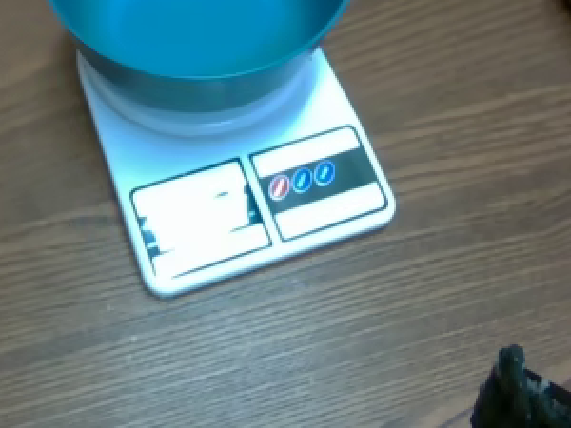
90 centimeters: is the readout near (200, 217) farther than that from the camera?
no
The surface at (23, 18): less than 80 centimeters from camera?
yes
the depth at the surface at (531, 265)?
38.7 centimeters
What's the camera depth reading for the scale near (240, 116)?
35.0 centimeters
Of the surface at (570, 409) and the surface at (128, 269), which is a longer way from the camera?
the surface at (128, 269)
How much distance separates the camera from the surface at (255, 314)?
35.0 centimeters
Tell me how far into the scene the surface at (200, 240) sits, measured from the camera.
34.4 centimeters
